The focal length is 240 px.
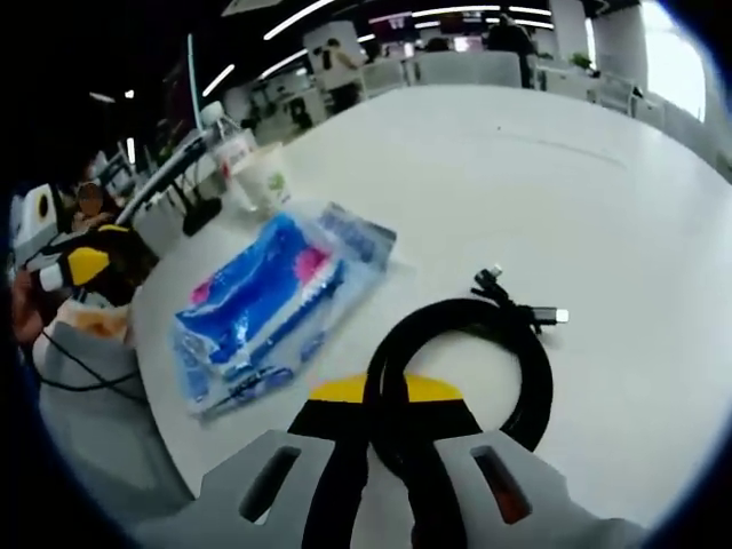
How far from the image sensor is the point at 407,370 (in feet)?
0.413

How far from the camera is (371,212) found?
23.5cm

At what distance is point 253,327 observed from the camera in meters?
0.155

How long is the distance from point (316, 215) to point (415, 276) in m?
0.143

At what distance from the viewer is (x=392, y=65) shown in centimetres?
201.7

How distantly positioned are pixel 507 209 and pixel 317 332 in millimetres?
185

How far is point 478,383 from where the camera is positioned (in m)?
0.111

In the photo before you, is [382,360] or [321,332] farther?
[321,332]

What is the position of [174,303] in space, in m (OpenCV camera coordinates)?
(-0.265, 0.047, 0.234)

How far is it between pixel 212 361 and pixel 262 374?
0.039 metres

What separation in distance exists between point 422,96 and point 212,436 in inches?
33.75

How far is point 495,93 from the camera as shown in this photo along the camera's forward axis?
1.746 feet

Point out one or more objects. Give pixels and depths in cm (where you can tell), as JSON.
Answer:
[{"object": "blue tissue pack", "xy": [269, 303], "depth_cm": 16.6}, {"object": "bench", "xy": [595, 206]}]

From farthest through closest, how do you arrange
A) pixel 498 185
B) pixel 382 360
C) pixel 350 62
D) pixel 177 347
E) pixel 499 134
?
pixel 350 62 → pixel 499 134 → pixel 498 185 → pixel 177 347 → pixel 382 360

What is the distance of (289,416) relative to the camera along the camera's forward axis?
0.399ft

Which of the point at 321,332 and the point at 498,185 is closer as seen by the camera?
the point at 321,332

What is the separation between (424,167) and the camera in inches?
10.63

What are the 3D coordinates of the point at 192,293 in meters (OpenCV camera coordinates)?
(-0.177, 0.024, 0.183)
